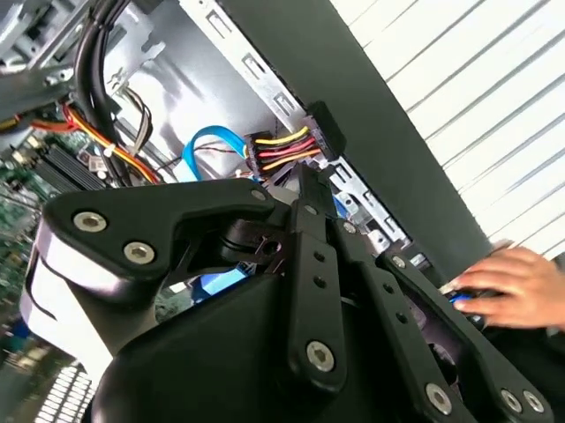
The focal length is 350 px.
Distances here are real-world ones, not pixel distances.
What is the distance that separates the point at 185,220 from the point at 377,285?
0.174 ft

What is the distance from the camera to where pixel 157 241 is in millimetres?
76

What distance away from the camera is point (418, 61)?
0.33 m

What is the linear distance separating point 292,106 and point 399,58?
0.689 ft

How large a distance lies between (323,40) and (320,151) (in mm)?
48

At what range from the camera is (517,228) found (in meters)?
0.42

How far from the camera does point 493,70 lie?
33.6 centimetres

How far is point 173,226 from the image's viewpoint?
83 millimetres

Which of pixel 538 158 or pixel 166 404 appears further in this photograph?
pixel 538 158

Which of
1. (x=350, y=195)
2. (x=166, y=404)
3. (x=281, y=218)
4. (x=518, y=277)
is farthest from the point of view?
(x=518, y=277)

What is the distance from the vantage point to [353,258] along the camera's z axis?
0.11 meters

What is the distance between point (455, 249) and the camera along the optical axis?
20.8 centimetres

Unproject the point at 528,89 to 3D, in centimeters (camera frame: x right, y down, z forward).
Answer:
(24.9, -12.1, 34.8)

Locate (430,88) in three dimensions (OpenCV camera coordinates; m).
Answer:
(0.146, -0.118, 0.339)

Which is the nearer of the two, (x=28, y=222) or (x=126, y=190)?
(x=126, y=190)

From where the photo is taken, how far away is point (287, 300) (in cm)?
7.6

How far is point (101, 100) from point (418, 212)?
0.656 ft

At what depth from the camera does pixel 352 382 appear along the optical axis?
70 mm

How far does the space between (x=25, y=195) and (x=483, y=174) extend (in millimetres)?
472

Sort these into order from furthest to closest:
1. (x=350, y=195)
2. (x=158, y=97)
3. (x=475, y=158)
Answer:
(x=475, y=158) > (x=158, y=97) > (x=350, y=195)

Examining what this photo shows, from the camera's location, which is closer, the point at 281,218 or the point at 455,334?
the point at 455,334

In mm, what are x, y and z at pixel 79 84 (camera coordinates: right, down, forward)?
(-114, -71, 195)

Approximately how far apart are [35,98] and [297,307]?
0.849 feet
